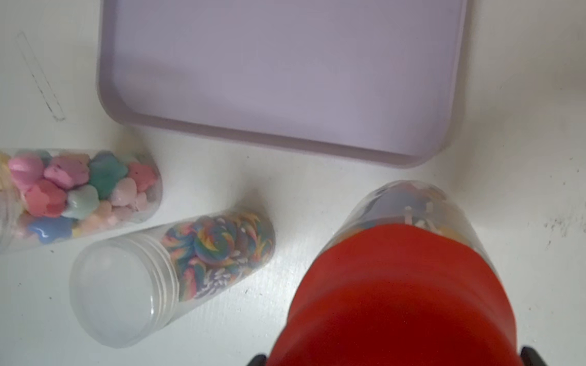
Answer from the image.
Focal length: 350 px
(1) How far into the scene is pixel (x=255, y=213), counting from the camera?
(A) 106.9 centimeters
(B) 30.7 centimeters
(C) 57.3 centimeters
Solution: (B)
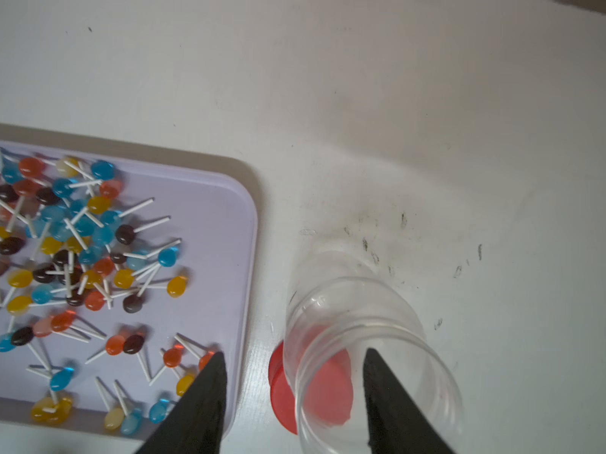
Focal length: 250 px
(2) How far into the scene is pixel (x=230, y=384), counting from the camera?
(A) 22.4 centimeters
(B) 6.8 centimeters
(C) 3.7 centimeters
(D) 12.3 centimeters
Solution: (A)
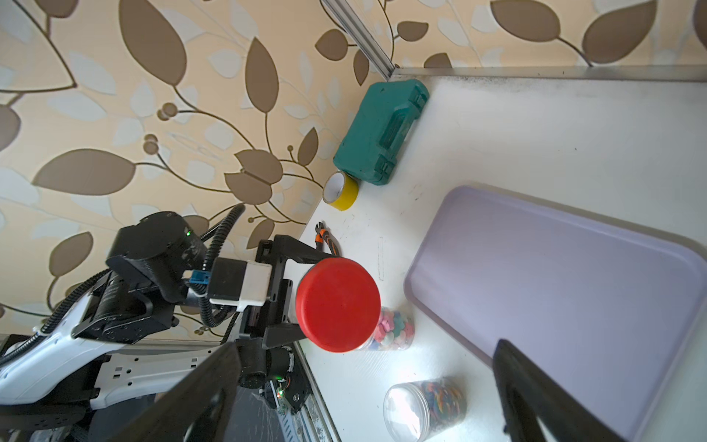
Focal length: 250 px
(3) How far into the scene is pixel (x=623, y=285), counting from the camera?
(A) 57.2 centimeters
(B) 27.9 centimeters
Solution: (B)
